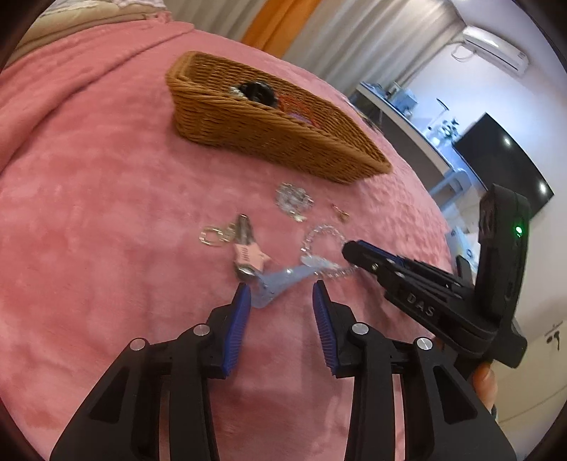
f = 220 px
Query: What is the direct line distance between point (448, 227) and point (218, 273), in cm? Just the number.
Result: 82.9
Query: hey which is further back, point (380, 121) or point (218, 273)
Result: point (380, 121)
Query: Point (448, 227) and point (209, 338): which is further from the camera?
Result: point (448, 227)
